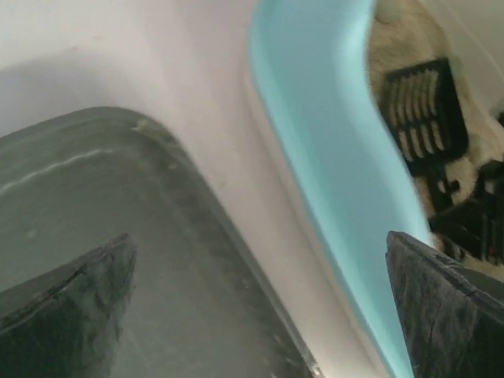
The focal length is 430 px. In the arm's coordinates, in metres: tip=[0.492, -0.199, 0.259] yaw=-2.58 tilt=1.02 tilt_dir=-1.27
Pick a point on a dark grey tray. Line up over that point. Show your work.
Dark grey tray: pixel (213, 373)
Where the gripper would land: (160, 235)
Offset right in the image ≈ 0.048 m
Offset up in the image ≈ -0.124 m
Image right, in the arm's axes = (cos(yaw), sin(yaw)) = (cos(-2.58), sin(-2.58)) = (-0.846, -0.533)
Image up, in the arm's axes = (-sin(yaw), cos(yaw)) = (0.533, -0.846)
Move = offset right × image right + offset up × image up = 0.048 × (-0.846, -0.533) + (-0.124) × (0.533, -0.846) = (-0.107, 0.079) m
Goal = tip + move = (0.492, -0.199) + (-0.107, 0.079) = (0.385, -0.120) m
Length of the move = √((-0.107)² + 0.079²) = 0.133 m
Already lined up (within 0.02 m)? 0.133 ≥ 0.02, so no
